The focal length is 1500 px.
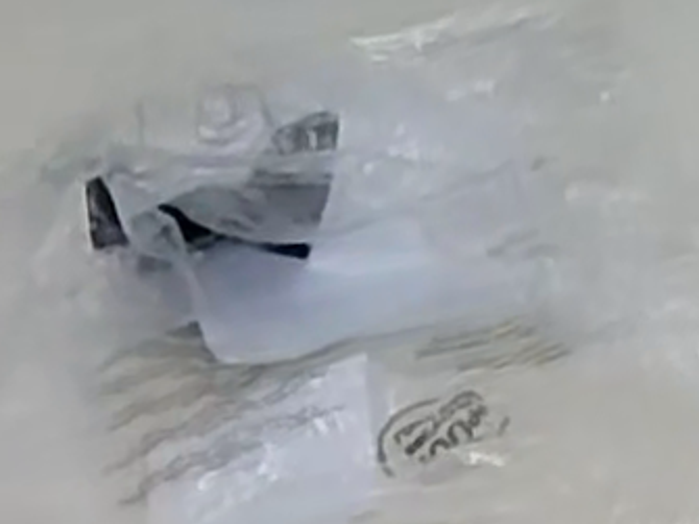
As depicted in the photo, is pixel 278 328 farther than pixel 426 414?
Yes

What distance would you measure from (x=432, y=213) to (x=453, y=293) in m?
0.053

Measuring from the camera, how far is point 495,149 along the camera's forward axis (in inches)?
28.75

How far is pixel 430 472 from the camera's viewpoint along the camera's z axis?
1.831 feet

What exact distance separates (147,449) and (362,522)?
9.3 centimetres

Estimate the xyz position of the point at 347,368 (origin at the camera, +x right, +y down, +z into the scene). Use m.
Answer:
(-0.001, 0.042, 0.601)

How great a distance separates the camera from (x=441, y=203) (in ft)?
2.257

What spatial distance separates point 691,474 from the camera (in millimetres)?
523

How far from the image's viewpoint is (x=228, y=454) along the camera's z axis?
22.75 inches

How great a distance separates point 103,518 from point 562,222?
24.0cm

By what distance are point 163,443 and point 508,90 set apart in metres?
0.281

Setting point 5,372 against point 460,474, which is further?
point 5,372

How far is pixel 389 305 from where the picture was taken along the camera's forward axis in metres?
0.647

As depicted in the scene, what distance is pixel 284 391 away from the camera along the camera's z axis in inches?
23.53

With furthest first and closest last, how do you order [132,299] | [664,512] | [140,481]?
[132,299] > [140,481] > [664,512]

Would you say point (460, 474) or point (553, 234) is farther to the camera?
point (553, 234)

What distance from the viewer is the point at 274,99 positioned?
767mm

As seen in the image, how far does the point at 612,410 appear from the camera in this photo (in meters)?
0.571

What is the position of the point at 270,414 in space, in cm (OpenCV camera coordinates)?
(-3.1, 5.9, 58.9)

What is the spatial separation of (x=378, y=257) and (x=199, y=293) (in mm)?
80

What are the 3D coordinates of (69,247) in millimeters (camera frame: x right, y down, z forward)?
(-118, -6, 647)

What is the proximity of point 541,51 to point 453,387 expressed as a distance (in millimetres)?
250

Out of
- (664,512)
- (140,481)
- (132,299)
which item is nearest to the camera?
(664,512)
